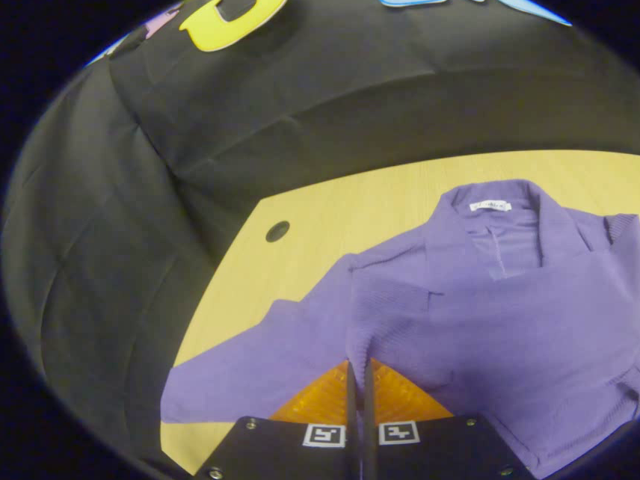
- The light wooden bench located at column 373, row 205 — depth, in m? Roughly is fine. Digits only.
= 0.39
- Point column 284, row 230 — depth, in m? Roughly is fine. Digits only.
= 0.47
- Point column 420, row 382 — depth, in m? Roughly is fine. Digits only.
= 0.14
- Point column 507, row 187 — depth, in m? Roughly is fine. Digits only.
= 0.23
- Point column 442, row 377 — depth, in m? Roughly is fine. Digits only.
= 0.14
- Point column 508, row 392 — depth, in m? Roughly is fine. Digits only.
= 0.10
